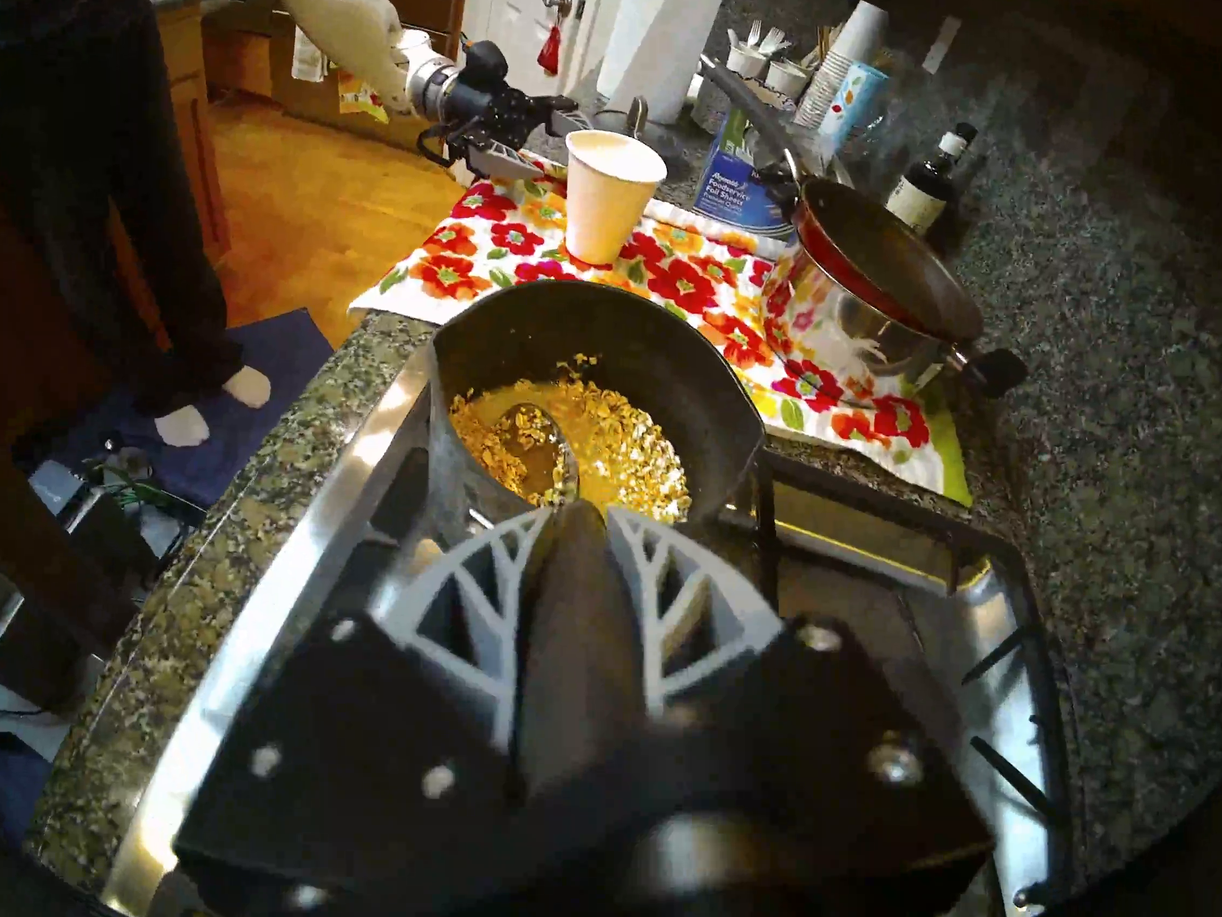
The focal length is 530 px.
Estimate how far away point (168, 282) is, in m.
1.074
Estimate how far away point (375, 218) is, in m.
2.036
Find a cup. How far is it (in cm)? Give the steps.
Location: (614, 199)
Opposite edges: (615, 259), (616, 133)
Span in the image = √((616 − 615)² + (259 − 133)²) = 126 px
True span ≈ 12.0 cm
Depth = focal length × true span ÷ span in the image = 530 × 12.0 ÷ 126 = 50.5 cm
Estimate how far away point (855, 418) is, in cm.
45.9
